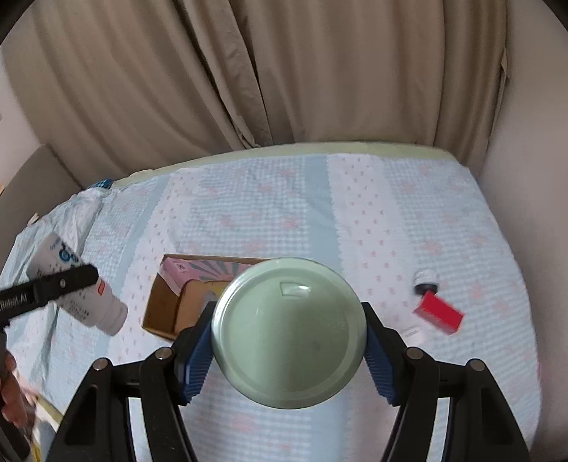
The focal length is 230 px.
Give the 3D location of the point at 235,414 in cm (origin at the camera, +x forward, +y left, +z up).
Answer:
(32.0, 8.9, -33.0)

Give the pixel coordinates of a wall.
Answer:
[534,176]

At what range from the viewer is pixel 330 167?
0.650 meters

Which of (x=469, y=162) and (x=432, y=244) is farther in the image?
(x=469, y=162)

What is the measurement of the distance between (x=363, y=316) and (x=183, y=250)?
21.98 inches

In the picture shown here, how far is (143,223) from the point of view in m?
0.658

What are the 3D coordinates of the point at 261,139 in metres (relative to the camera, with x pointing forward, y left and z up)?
(0.866, 0.089, 0.360)

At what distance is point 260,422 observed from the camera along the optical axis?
307 millimetres

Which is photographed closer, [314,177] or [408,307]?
[408,307]

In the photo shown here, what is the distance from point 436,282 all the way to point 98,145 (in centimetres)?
137.3

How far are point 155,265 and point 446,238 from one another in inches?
29.31

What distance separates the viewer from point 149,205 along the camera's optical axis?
704mm

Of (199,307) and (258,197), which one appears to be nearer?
(199,307)

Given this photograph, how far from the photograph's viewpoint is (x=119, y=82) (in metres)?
0.589

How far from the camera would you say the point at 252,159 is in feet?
2.397

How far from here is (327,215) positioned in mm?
555

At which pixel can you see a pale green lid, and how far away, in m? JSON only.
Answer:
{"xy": [288, 332], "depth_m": 0.087}

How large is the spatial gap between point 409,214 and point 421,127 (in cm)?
41.4

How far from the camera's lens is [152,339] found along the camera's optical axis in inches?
16.96
